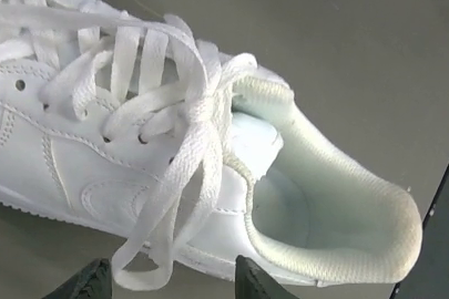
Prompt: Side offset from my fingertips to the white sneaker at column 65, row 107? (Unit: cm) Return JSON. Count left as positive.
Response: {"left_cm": 3.9}

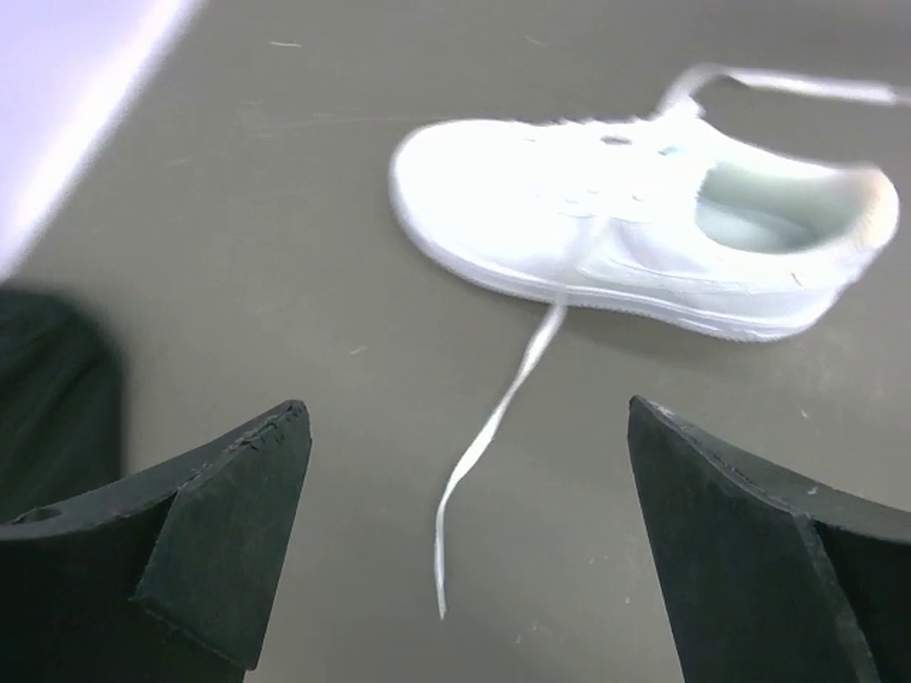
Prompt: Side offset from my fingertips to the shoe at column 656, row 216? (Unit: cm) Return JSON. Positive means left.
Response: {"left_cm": -8.9}

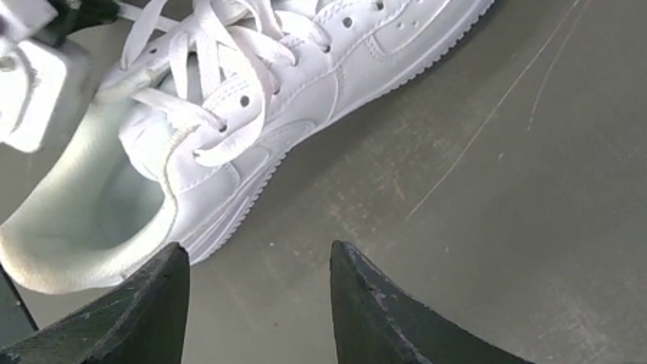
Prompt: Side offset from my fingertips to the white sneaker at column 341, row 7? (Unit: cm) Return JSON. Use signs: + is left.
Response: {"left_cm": -3.1}

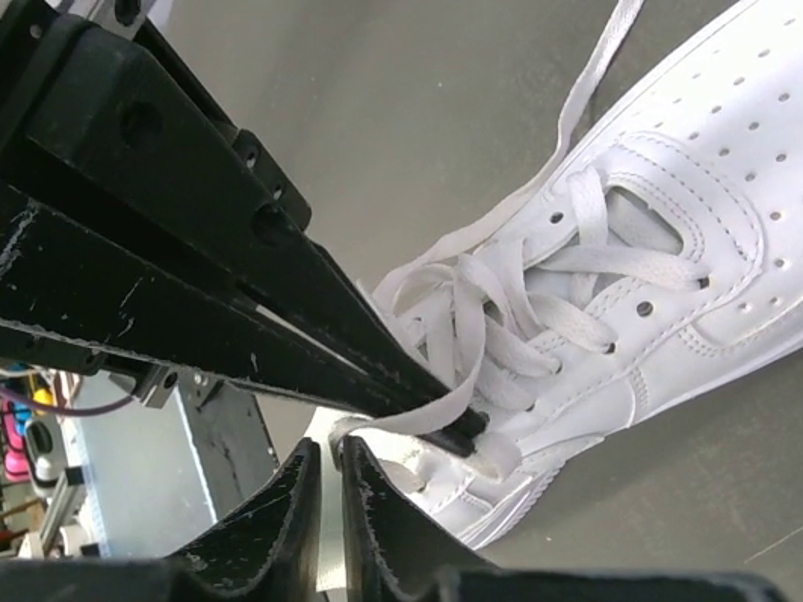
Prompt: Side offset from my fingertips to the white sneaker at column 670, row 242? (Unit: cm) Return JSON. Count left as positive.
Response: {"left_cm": -8.5}

